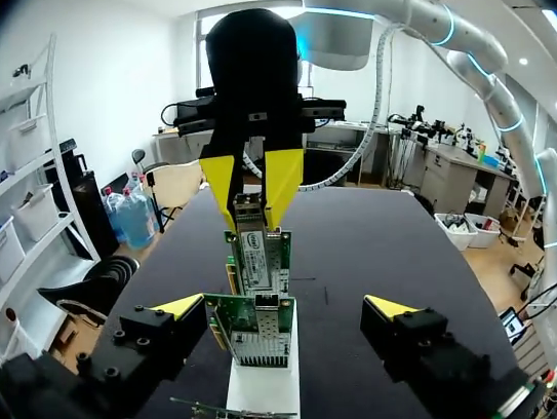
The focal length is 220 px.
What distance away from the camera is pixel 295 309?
0.28m

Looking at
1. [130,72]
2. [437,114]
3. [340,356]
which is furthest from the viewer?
[437,114]

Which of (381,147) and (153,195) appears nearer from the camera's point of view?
(153,195)

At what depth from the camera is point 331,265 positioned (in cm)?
36.5

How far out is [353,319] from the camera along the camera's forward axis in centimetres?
26.3

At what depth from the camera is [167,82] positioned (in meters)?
2.39

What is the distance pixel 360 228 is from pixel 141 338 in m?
0.47

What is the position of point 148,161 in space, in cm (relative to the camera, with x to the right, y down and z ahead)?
(-166.5, -62.6, 235.8)

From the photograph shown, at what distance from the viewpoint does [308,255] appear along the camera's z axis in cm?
39.0

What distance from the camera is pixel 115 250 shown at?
4.856ft

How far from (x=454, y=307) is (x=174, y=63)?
368.1 centimetres

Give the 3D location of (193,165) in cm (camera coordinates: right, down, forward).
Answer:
(-55.5, -28.8, 131.4)

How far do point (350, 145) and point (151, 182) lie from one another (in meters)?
2.37

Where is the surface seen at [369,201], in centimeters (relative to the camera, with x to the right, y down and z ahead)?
(26.0, -2.4, 57.7)

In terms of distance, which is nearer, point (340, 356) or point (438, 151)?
point (340, 356)

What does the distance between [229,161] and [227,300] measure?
0.312ft

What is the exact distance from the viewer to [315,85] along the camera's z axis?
8.237ft

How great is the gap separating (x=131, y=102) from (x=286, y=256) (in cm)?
269.4

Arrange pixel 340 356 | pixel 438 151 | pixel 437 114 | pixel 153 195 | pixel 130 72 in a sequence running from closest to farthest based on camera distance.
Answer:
pixel 340 356
pixel 153 195
pixel 438 151
pixel 130 72
pixel 437 114

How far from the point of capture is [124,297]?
0.28 meters

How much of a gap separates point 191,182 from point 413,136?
2146mm

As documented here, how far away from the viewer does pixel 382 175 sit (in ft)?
8.94
